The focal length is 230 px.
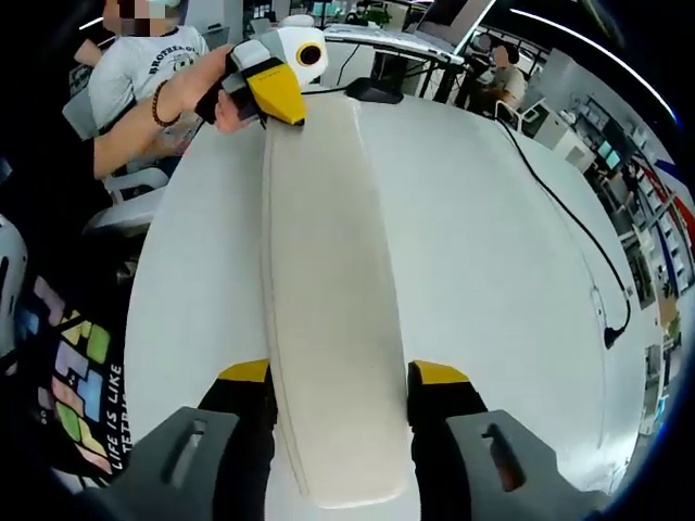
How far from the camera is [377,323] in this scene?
0.091 m

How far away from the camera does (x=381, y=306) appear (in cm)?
9.3

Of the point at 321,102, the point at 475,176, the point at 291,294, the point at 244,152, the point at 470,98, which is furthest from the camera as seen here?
the point at 470,98

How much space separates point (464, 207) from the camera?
0.218 meters

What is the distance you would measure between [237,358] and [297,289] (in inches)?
3.22

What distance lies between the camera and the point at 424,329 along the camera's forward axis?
5.97 inches

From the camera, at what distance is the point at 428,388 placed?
0.079 metres

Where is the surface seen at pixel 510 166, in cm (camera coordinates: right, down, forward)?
(28.7, -16.1, 29.5)

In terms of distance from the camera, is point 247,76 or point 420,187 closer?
point 247,76

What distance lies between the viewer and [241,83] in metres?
0.112

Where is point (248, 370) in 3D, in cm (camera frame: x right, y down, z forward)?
(-4.4, 5.0, 8.9)

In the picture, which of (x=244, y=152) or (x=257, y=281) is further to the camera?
(x=244, y=152)

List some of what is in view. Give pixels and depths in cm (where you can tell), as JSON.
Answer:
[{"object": "long cream case", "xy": [331, 293], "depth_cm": 9.1}, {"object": "black cable", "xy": [580, 224]}, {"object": "white table", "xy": [478, 272], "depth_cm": 18.0}]

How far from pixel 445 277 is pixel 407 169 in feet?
0.423

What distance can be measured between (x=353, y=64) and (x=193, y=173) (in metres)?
1.699

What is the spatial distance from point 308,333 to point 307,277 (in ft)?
0.075

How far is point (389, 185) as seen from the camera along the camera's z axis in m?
0.216

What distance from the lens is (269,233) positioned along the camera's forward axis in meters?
0.098
